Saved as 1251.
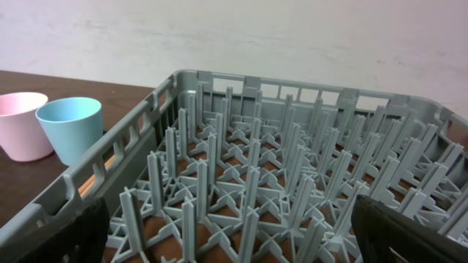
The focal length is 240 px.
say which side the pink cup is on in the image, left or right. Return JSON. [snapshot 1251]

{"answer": "left"}

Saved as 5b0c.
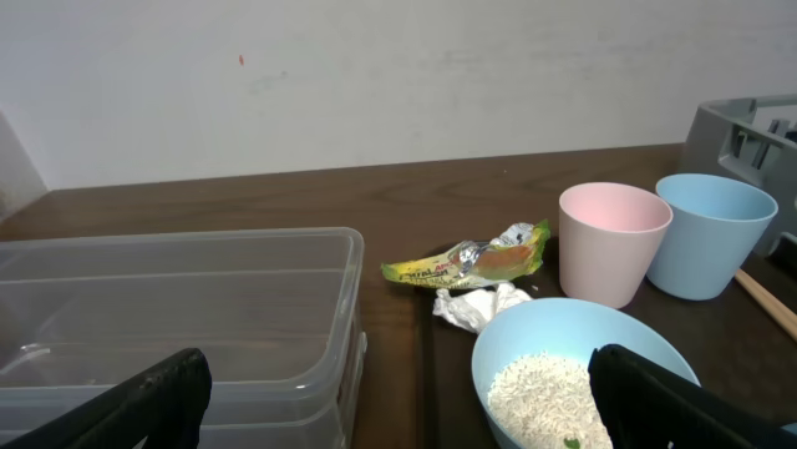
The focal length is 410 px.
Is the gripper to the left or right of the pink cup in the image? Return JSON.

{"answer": "left"}

